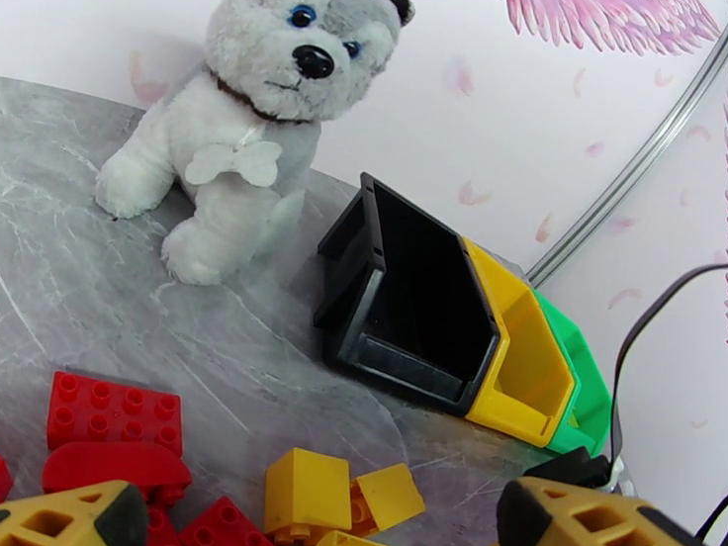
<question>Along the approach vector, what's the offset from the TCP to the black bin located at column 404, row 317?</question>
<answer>27.6 centimeters from the fingertips.</answer>
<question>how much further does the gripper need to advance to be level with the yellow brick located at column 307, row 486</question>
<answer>Still 6.2 centimeters.</answer>
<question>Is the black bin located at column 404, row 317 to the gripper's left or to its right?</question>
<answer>Right.</answer>
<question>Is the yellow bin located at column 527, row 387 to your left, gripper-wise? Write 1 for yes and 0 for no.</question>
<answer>0</answer>
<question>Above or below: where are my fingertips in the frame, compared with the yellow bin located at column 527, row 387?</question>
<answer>The fingertips appear below the yellow bin located at column 527, row 387 in the frame.</answer>
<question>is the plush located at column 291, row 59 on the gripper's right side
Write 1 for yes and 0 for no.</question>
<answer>0</answer>
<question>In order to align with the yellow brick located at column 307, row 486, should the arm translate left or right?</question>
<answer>I'd say left.</answer>
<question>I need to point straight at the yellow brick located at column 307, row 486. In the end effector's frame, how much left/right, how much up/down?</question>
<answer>Move 1.0 centimeters to the left and 7.3 centimeters down.</answer>
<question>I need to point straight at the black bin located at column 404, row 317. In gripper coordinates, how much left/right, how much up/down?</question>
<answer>The in-plane displacement from the gripper axis to the black bin located at column 404, row 317 amounts to 7.3 centimeters to the right and 10.2 centimeters down.</answer>
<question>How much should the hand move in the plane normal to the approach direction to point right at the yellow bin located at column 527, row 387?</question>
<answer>In the end effector's frame, pointing the fingers straight at the yellow bin located at column 527, row 387 calls for a shift of 20.1 centimeters to the right and 16.0 centimeters down.</answer>
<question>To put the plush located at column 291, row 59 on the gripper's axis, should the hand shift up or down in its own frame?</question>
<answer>In the gripper's frame, the vertical direction toward the plush located at column 291, row 59 is up.</answer>
